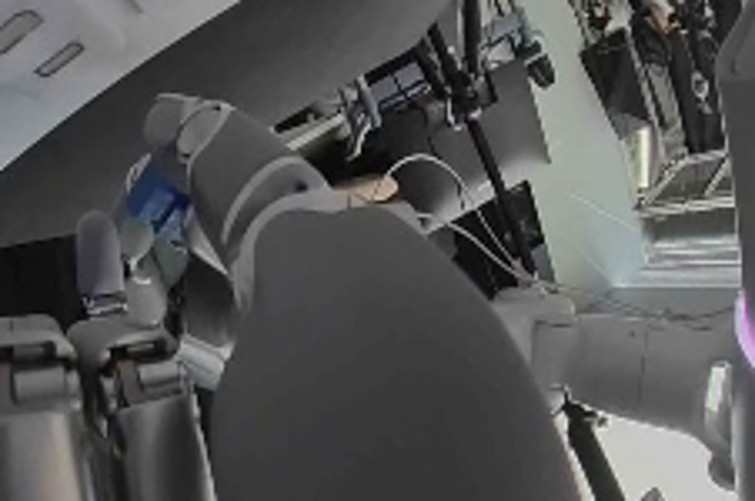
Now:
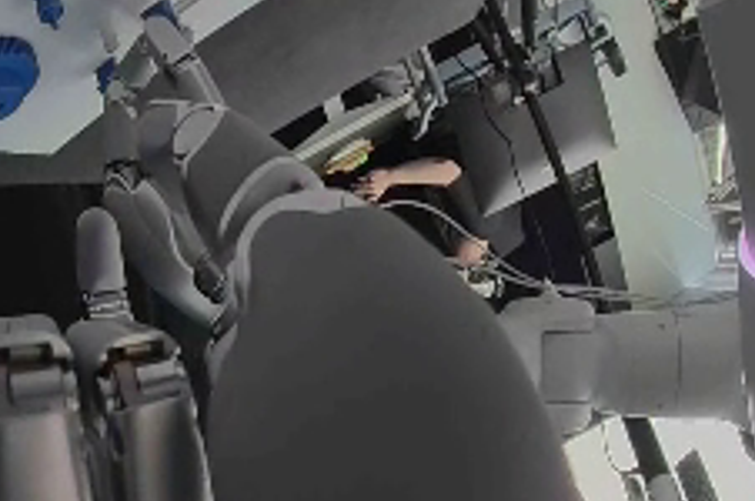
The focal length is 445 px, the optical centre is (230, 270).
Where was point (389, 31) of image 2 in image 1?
[328, 63]
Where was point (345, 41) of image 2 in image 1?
[278, 77]
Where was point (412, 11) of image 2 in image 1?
[355, 41]
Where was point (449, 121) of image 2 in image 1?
[382, 140]
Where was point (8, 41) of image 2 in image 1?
out of view
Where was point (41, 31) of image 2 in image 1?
out of view
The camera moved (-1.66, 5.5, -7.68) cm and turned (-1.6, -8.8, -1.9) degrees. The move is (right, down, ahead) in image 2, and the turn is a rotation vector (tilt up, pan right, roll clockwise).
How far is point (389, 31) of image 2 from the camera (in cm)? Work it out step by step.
In image 1: (328, 63)
Lens distortion: too large to triangulate
Depth by eye: about 57.2 cm
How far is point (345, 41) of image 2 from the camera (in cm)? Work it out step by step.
In image 1: (278, 77)
Lens distortion: too large to triangulate
Depth by eye: about 54.1 cm
